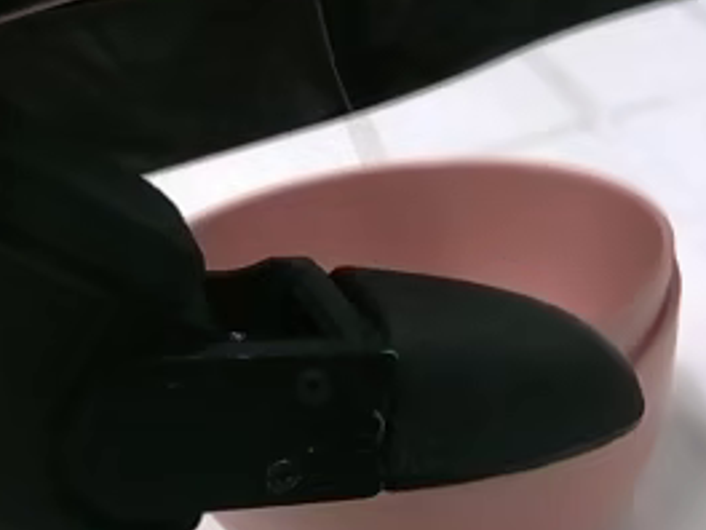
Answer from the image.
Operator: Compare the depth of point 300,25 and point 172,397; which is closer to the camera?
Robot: point 172,397
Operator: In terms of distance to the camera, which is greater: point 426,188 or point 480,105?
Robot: point 480,105
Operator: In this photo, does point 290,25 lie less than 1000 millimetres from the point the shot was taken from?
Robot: Yep.
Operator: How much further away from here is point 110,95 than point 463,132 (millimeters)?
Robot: 405
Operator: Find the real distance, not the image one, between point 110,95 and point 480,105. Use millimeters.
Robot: 467
